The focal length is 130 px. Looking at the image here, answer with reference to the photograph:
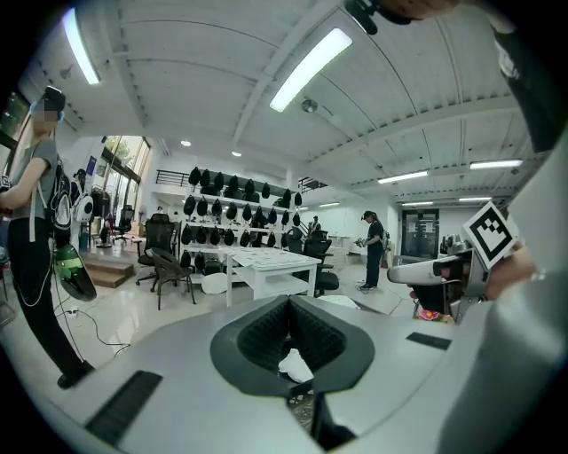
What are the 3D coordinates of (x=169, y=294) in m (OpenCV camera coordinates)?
(-1.636, 0.902, 1.416)

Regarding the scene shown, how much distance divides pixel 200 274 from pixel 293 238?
1.668 meters

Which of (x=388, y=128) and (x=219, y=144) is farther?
(x=219, y=144)

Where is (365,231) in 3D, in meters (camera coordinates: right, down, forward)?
(2.761, 0.055, 4.393)

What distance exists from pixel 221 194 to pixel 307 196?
4.271 m

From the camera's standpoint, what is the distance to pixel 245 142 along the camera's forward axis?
2523 mm

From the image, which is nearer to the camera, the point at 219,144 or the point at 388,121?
the point at 388,121

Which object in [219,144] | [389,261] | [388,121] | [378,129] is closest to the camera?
[388,121]

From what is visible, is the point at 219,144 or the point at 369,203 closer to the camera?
the point at 219,144

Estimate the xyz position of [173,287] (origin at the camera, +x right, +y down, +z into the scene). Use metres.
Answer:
(-1.766, 0.894, 1.628)

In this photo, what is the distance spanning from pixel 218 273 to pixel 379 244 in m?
2.895

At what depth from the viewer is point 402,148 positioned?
1.965 m

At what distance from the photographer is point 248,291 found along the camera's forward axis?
202.8cm

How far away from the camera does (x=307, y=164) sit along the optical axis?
10.917 ft

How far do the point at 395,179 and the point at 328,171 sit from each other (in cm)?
178.8

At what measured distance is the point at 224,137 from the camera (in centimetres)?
229.5

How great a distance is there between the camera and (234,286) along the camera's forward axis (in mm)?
2113

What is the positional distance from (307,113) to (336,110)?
454mm

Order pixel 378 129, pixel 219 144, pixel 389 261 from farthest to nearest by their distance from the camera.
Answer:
pixel 389 261, pixel 219 144, pixel 378 129

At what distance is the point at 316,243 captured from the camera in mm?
1904

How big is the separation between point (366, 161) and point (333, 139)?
112.3 cm

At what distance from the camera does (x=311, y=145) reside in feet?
8.474

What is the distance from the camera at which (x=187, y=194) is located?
5.429 feet
